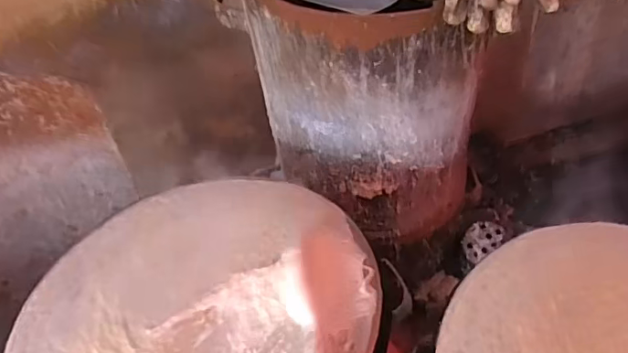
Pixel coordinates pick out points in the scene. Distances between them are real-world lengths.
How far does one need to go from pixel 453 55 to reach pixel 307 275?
35.2cm

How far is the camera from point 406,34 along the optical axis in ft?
2.05

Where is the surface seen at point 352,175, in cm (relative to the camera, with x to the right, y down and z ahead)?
(6.7, -0.2, 83.7)

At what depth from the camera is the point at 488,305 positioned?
1.756ft

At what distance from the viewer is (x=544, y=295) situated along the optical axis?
0.53 metres

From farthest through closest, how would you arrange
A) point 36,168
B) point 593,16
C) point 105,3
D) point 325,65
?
point 593,16, point 105,3, point 36,168, point 325,65

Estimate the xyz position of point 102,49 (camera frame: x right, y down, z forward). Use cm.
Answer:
(-41.4, -25.5, 116.1)

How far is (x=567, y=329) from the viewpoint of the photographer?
49.5cm

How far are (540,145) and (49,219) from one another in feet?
4.73

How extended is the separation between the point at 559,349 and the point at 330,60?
1.433 ft

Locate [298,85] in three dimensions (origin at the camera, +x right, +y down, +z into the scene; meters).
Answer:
(-0.016, -0.125, 0.734)

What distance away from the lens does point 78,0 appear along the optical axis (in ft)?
3.56

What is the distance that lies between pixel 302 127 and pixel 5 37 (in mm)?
667

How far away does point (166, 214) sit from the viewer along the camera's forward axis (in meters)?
0.69

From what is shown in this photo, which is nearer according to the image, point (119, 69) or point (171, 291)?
point (171, 291)

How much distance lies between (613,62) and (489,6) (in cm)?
133.1

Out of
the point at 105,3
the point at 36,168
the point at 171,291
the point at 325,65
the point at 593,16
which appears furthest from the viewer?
the point at 593,16

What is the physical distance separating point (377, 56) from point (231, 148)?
76.9 cm

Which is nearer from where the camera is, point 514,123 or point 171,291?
point 171,291

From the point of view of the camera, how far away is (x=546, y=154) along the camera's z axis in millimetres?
1706

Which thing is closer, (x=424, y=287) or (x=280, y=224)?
(x=280, y=224)

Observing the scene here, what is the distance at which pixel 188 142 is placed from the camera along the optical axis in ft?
4.39

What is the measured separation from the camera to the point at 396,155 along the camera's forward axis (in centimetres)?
79.4
